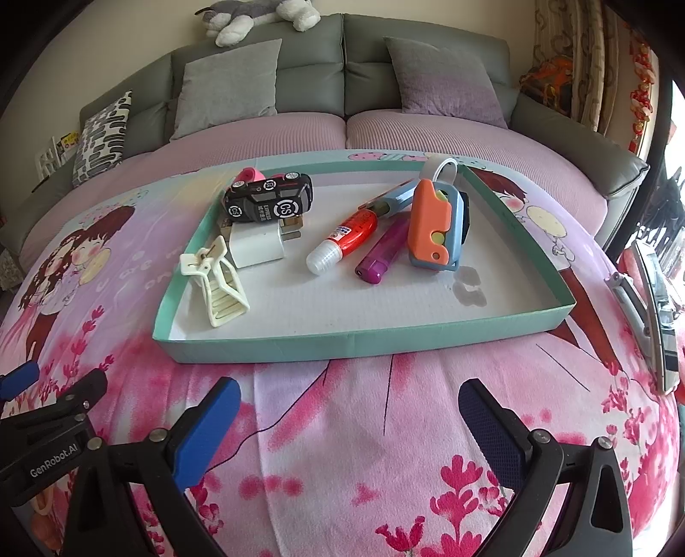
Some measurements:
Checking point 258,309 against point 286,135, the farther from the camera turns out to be point 286,135.
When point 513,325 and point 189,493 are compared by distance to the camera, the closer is point 189,493.
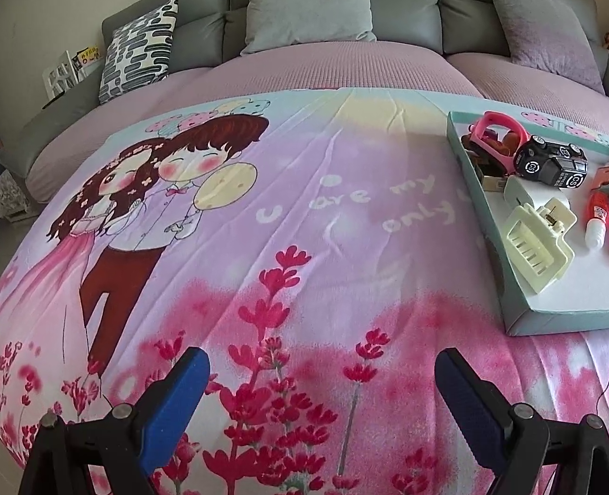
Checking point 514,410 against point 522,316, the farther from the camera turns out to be point 522,316.
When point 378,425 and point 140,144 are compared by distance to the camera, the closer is point 378,425.
